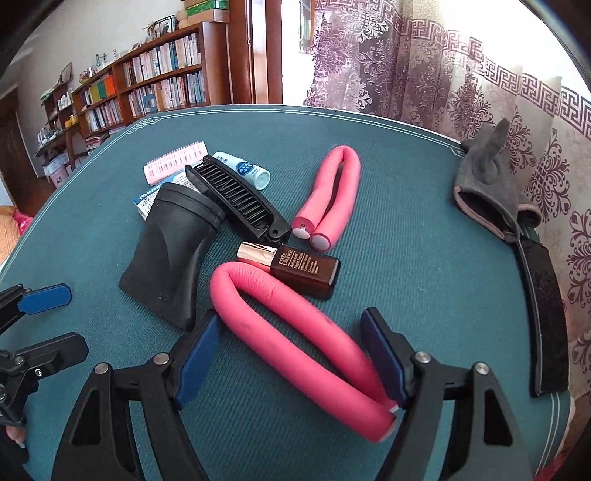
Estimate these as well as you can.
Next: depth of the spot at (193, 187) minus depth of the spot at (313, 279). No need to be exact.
around 0.05 m
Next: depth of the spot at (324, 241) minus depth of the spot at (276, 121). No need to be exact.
around -0.16 m
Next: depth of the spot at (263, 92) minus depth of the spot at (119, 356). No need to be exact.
around 1.12 m
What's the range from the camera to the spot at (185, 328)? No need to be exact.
around 0.11 m
